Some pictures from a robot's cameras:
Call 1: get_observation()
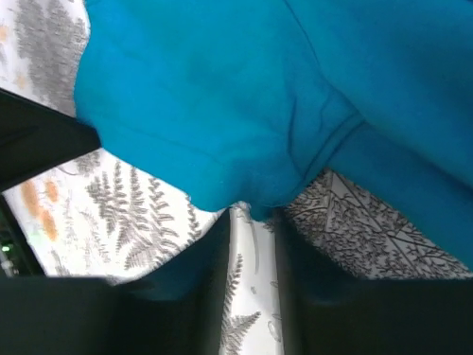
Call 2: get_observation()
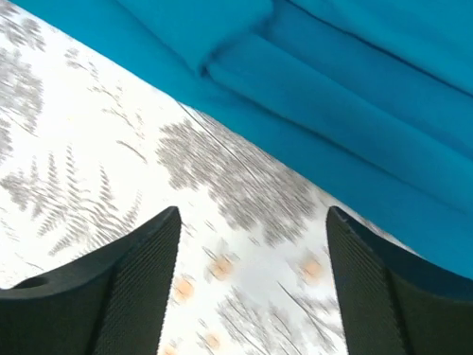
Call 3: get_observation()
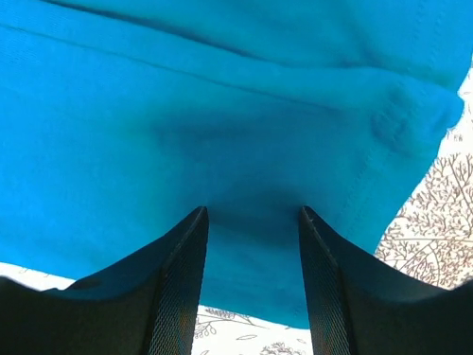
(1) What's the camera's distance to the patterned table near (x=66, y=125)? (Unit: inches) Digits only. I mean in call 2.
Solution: 11.5
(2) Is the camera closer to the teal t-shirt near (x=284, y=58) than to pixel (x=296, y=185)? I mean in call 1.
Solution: Yep
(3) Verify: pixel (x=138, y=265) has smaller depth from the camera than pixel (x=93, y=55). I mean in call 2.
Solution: Yep
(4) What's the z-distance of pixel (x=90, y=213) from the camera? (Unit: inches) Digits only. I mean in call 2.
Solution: 11.5
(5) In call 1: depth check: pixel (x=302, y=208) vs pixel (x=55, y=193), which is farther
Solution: pixel (x=55, y=193)
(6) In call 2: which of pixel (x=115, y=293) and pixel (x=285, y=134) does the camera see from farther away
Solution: pixel (x=285, y=134)
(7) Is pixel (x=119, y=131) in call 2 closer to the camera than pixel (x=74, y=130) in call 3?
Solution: Nope
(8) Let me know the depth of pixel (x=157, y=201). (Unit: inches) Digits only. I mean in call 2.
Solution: 10.6
